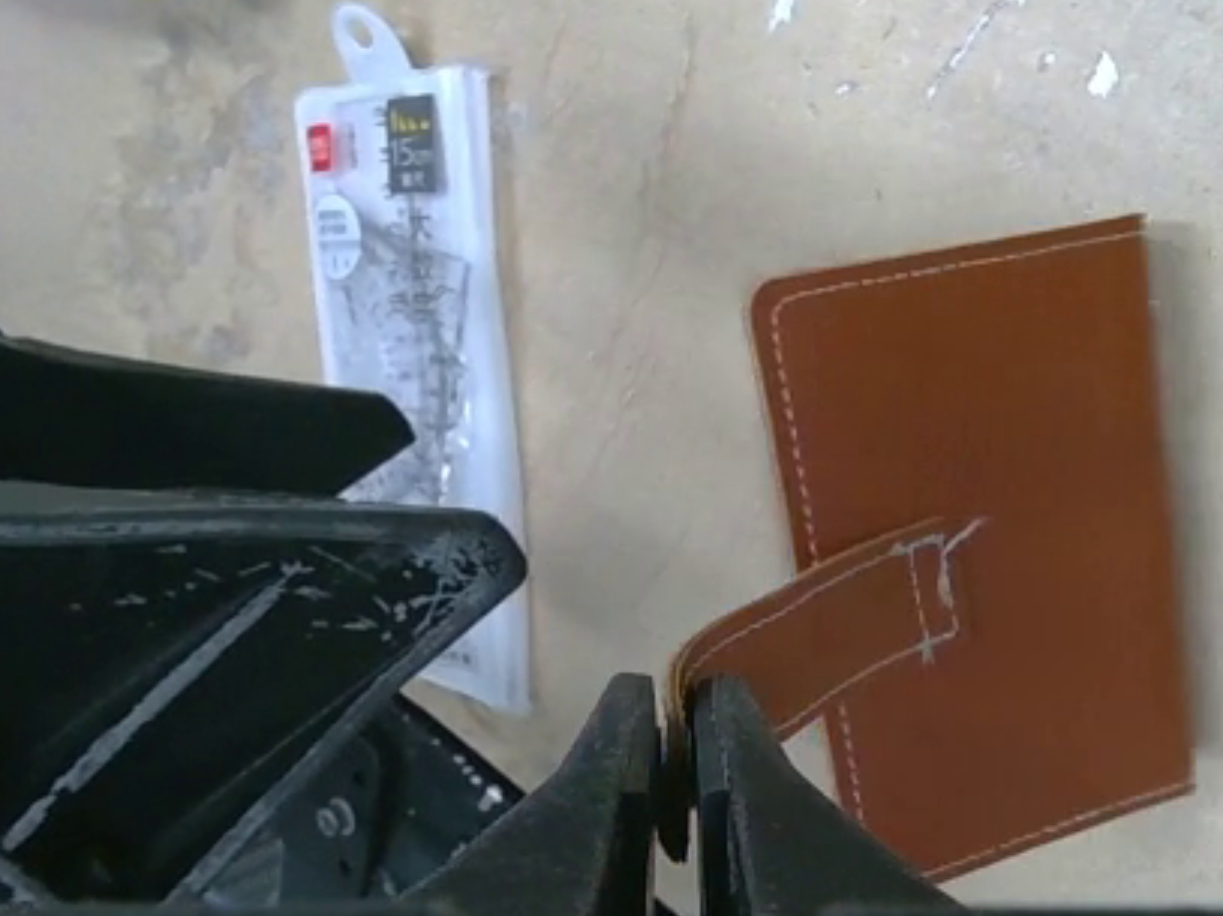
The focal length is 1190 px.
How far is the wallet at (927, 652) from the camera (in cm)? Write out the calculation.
Actual size ≈ 10.1 cm
Endpoints: (890, 261), (949, 874)
Size in the image = √((949 - 890)² + (874 - 261)²) = 616 px
Depth = focal length · actual size / size in the image = 1190 · 10.1 / 616 = 19.5 cm
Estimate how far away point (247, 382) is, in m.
0.240
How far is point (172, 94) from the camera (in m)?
0.386
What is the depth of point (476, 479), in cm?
33.1
